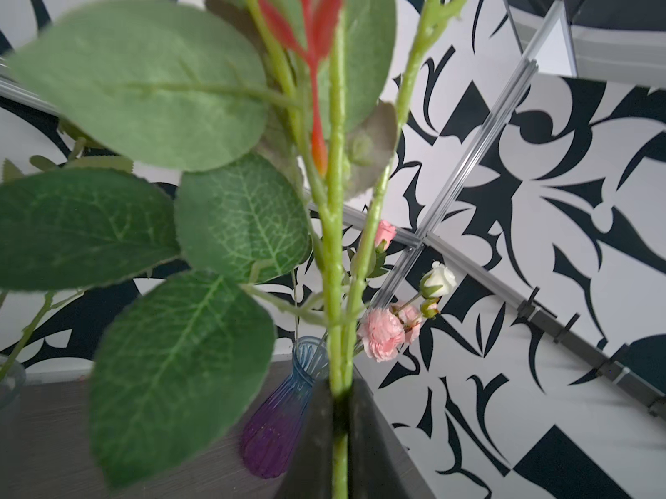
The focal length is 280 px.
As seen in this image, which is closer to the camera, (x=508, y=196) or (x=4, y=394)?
(x=4, y=394)

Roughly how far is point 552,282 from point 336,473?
74.2cm

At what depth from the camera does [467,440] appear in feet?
2.250

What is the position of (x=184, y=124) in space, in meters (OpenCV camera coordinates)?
(-0.033, -0.026, 0.062)

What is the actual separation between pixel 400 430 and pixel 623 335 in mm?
563

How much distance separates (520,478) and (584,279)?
0.419 m

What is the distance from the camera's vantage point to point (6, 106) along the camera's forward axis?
30.9 cm

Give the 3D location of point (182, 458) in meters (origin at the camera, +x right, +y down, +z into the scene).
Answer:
(-0.029, 0.038, 0.056)

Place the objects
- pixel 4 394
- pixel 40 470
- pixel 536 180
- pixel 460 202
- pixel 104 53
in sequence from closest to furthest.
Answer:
pixel 104 53 < pixel 4 394 < pixel 40 470 < pixel 536 180 < pixel 460 202

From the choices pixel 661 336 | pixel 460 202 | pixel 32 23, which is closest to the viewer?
pixel 32 23

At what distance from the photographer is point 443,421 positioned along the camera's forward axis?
28.79 inches

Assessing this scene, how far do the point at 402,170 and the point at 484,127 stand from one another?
28.6 cm

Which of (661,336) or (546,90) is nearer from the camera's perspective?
(661,336)

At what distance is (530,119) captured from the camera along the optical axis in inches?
27.77

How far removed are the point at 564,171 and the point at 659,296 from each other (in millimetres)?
290

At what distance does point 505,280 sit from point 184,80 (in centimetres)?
78.2

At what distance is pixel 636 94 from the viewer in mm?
569

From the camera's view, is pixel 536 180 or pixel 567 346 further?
pixel 536 180

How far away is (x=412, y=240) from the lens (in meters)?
0.820

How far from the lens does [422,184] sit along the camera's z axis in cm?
75.2

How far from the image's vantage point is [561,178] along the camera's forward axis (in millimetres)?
638

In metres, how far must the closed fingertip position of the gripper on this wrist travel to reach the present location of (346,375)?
0.014

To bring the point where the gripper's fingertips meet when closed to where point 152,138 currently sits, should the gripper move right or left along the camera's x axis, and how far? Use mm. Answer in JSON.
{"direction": "left", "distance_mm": 40}

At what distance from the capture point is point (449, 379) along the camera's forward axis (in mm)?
738

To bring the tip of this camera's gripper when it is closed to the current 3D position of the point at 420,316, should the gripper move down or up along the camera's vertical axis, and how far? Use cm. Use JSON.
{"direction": "down", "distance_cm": 6.3}

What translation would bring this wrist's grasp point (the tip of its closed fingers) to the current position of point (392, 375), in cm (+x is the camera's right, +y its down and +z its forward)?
(18.1, 30.8, 76.0)

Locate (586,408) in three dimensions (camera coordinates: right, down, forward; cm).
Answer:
(49.6, 29.0, 54.9)
